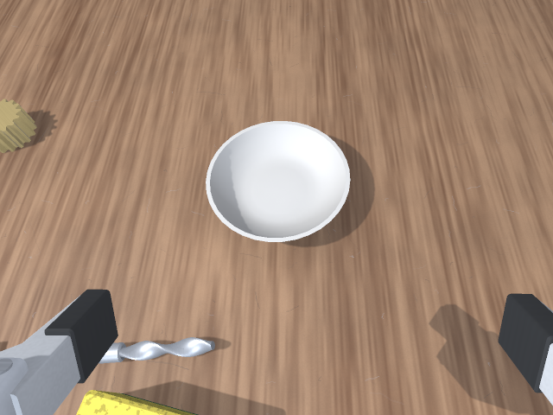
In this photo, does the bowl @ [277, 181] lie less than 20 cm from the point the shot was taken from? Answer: no
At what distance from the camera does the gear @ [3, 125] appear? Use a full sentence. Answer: Seen from the camera, the gear @ [3, 125] lies at a depth of 31.7 cm.
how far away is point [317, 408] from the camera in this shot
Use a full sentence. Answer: Point [317, 408] is at a depth of 21.9 cm.
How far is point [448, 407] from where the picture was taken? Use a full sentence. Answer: The depth of point [448, 407] is 21.4 cm.
